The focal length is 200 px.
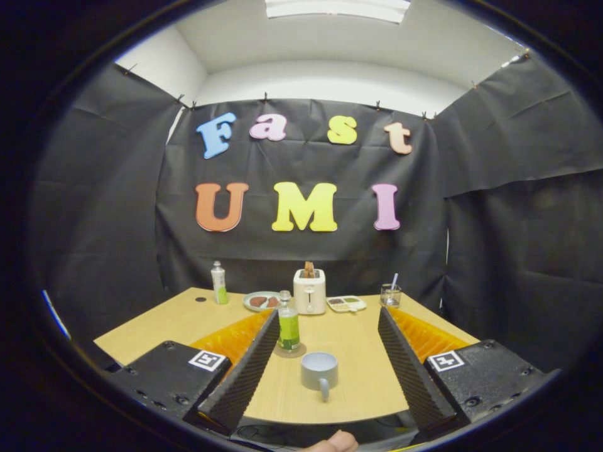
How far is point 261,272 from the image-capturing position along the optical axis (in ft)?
3.410

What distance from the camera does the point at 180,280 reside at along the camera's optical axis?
1016mm

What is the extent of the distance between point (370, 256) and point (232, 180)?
35.99 inches

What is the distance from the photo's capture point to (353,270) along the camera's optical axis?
1.044m

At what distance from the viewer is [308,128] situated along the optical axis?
3.681ft

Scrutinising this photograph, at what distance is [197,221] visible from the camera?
1.055 metres

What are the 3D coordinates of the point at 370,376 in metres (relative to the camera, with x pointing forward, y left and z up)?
(0.313, -0.138, -0.396)

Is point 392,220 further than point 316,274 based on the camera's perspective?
Yes

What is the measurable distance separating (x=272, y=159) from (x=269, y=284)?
2.602 feet

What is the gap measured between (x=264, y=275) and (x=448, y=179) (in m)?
1.278

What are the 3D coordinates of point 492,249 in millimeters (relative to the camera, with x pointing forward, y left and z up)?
(641, -913, -129)

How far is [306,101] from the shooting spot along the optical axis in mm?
1138

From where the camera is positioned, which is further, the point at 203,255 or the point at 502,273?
the point at 203,255

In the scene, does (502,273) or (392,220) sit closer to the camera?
(502,273)

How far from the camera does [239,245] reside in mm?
1053

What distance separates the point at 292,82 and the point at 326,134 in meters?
0.674

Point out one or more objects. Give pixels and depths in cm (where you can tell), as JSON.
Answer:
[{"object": "round coaster", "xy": [289, 351], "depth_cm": 45.1}, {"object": "clear bottle", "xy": [289, 327]}, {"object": "white toaster", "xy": [309, 291], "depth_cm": 71.5}, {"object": "plate", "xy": [261, 301], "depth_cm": 84.4}, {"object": "compartment tray", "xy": [346, 304], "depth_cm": 78.2}, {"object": "pale grey cup", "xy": [320, 370], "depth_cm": 27.9}]

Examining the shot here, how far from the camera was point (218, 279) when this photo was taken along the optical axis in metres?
0.804
